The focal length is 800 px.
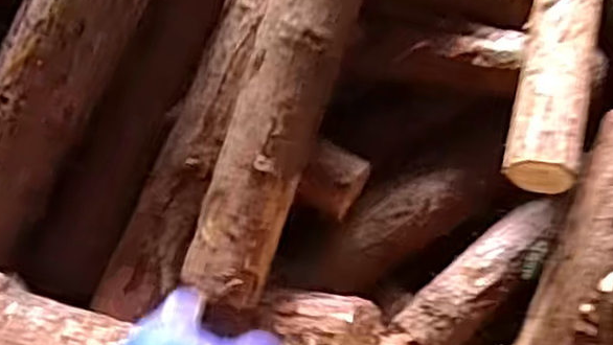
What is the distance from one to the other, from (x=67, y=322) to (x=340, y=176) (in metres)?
0.323

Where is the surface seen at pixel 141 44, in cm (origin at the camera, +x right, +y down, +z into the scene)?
(-17.5, -14.1, 94.5)

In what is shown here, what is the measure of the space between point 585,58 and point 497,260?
27.0cm

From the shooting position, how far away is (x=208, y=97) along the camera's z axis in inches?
36.24

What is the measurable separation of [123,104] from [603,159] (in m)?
0.573

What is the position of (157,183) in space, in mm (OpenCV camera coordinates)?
(-156, 13, 922)

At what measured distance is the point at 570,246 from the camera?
36.46 inches

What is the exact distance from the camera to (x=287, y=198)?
850mm

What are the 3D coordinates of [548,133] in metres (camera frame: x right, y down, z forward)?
(0.257, -0.043, 0.820)

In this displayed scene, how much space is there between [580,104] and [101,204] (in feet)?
1.823

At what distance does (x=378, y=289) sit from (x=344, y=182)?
0.513ft

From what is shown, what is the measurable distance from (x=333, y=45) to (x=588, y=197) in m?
0.374

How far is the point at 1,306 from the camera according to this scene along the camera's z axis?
83.9 centimetres

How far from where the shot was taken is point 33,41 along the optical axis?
0.858 metres

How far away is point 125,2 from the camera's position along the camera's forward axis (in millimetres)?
865

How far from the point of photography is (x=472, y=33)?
98.9 centimetres

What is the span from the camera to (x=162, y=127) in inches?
38.17

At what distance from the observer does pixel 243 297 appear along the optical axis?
2.788 feet
